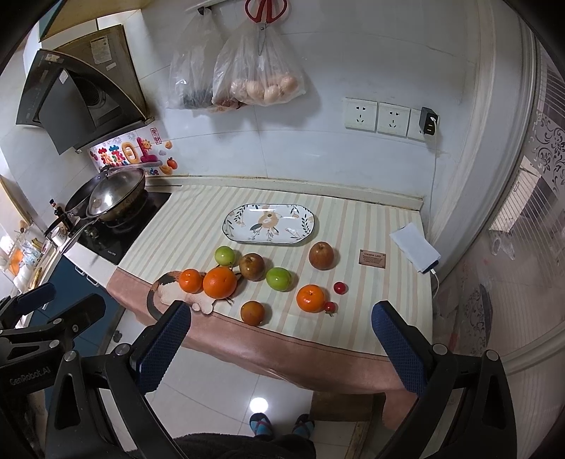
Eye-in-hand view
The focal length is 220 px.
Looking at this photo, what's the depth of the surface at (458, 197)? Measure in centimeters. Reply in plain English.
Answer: From the viewpoint of this photo, the surface at (458, 197) is 41.4 centimeters away.
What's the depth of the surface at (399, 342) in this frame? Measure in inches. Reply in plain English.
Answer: From the lens, the surface at (399, 342) is about 3.1 inches away.
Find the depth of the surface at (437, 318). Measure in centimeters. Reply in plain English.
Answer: The surface at (437, 318) is at a depth of 69.5 centimeters.
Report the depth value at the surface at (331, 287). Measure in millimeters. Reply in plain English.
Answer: In this image, the depth of the surface at (331, 287) is roughly 510 millimeters.
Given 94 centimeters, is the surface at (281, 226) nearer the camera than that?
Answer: Yep.
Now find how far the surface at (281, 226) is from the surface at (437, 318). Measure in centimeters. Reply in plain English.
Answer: The segment joining the surface at (437, 318) and the surface at (281, 226) has a length of 74.8 centimeters.
